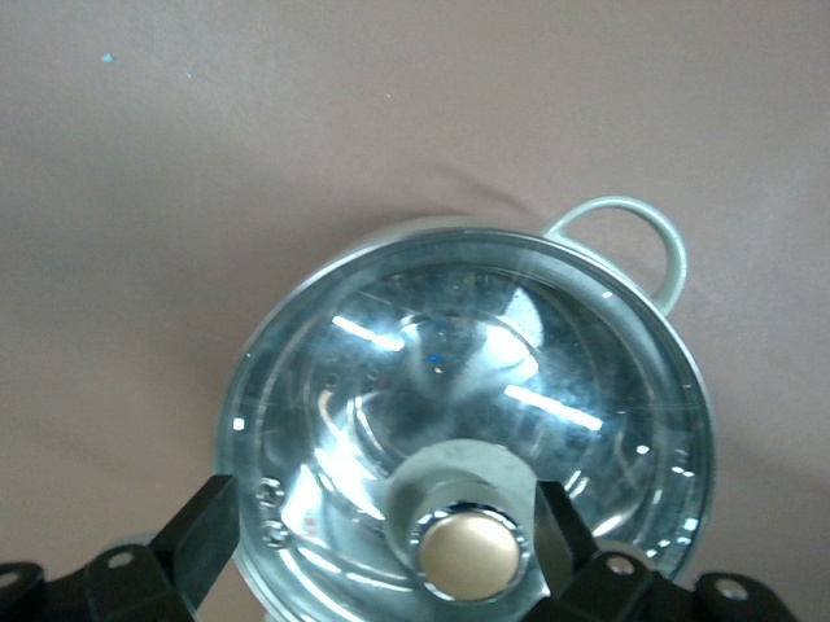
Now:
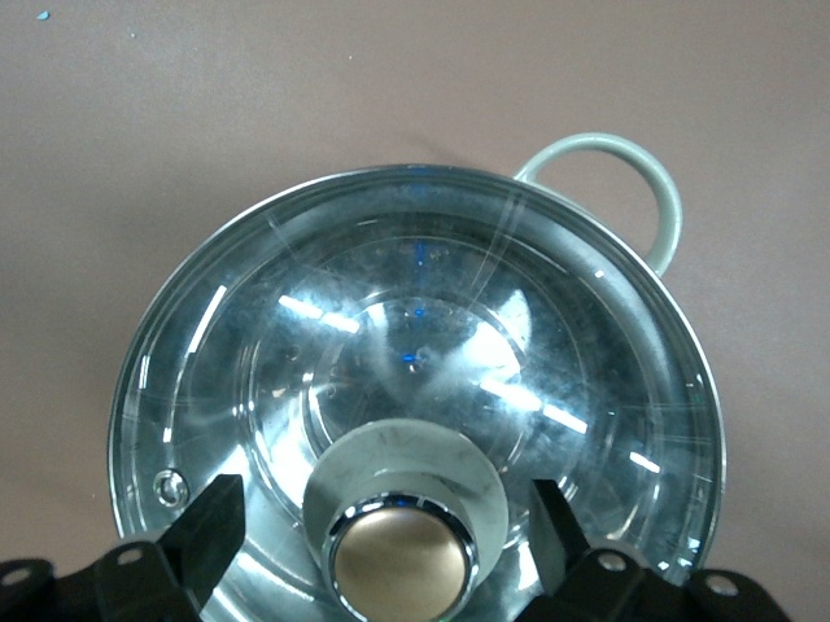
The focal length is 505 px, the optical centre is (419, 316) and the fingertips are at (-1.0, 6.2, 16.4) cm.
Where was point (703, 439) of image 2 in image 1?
[698, 433]
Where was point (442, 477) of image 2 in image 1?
[496, 485]
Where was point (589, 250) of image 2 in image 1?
[603, 289]
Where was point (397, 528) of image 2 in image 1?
[465, 528]
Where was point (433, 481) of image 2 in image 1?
[489, 489]
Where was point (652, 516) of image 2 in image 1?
[655, 506]
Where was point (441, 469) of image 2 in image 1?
[494, 479]
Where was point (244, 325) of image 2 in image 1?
[307, 349]
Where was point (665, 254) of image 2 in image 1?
[672, 296]
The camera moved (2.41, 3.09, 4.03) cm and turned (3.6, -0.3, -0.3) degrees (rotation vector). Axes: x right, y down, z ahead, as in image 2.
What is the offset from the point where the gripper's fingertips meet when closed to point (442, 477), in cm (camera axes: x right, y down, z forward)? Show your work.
In image 1: (496, 485)
Lens distortion: small
Corrected for the turn = (496, 485) rotated by (-3.6, 0.3, 0.3) degrees = (500, 522)
Parallax in x = 500 − 442 = 58 px
Pixels from centre = 500 − 419 = 81 px
Depth = (focal length × move right − pixels from centre × move ahead) / parallax = (505 × 2.41 − 81 × 4.03) / 58 = (1217.05 − 326.43) / 58 = 890.62 / 58 = 15.4 cm
Right of the camera = (x − centre x) × depth / focal length = (442 − 419) × 15.4 / 505 = 0.7 cm
Down from the camera = (y − centre y) × depth / focal length = (477 − 316) × 15.4 / 505 = 4.9 cm
Offset = (right, down, depth) − fingertips = (0.7, 4.9, 15.4) − (-1.0, 6.2, 16.4) = (1.7, -1.3, -1.0) cm
Would closing now pinch that exact spot? maybe
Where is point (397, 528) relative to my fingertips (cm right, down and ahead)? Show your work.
In image 1: (465, 528)
Lens distortion: small
Corrected for the turn = (465, 528) rotated by (-3.6, 0.3, 0.3) degrees = (468, 567)
Parallax in x = 468 − 397 = 71 px
Pixels from centre = 468 − 419 = 49 px
Depth = (focal length × move right − pixels from centre × move ahead) / parallax = (505 × 2.41 − 49 × 4.03) / 71 = (1217.05 − 197.47) / 71 = 1019.58 / 71 = 14.4 cm
Right of the camera = (x − centre x) × depth / focal length = (397 − 419) × 14.4 / 505 = -0.6 cm
Down from the camera = (y − centre y) × depth / focal length = (528 − 316) × 14.4 / 505 = 6.0 cm
Offset = (right, down, depth) − fingertips = (-0.6, 6.0, 14.4) − (-1.0, 6.2, 16.4) = (0.4, -0.2, -2.0) cm
Would closing now pinch that exact spot? yes
